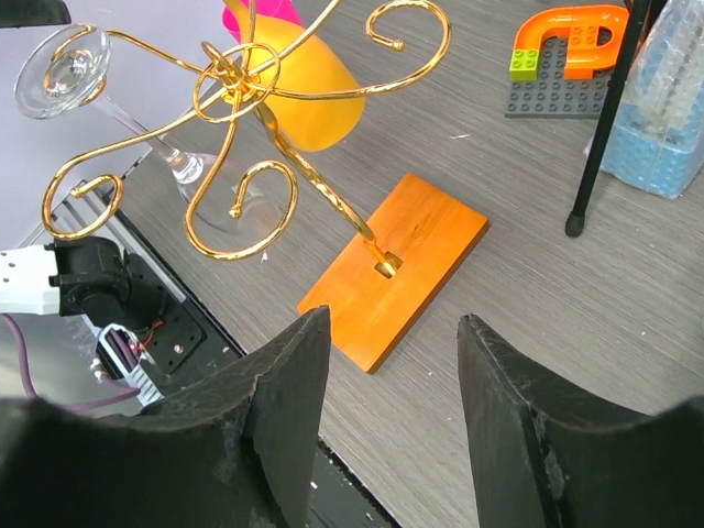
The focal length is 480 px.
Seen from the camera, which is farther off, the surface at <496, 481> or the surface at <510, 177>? surface at <510, 177>
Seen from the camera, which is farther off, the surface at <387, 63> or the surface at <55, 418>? surface at <387, 63>
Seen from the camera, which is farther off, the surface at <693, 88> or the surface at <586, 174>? surface at <586, 174>
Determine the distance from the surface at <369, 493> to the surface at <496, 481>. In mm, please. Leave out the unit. 436
